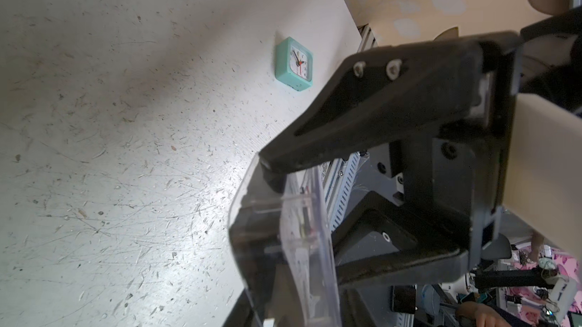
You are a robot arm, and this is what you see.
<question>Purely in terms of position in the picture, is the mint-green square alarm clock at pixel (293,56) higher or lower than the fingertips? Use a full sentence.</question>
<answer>The mint-green square alarm clock at pixel (293,56) is higher in the picture.</answer>
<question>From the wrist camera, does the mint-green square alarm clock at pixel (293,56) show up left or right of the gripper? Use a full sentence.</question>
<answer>The mint-green square alarm clock at pixel (293,56) lies to the gripper's left.</answer>
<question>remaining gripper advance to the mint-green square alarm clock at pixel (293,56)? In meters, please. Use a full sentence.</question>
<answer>The along-axis distance from the fingertips to the mint-green square alarm clock at pixel (293,56) works out to 0.347 m.</answer>
